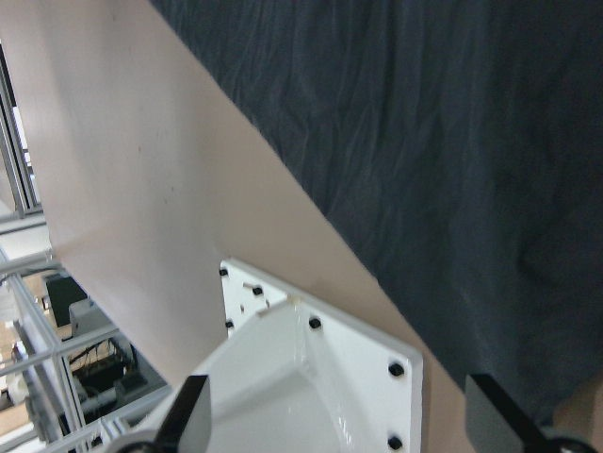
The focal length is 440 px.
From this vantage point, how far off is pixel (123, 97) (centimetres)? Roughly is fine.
It's roughly 51 cm from the lens.
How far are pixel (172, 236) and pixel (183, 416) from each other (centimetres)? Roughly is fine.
Looks like 40 cm.
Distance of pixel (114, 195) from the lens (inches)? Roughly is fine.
Roughly 25 in from the viewpoint.
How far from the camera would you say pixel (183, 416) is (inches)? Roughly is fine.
Around 5 in.
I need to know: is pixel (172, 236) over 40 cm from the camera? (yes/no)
Yes.
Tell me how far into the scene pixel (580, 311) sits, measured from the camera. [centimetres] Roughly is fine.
Depth: 15 cm.
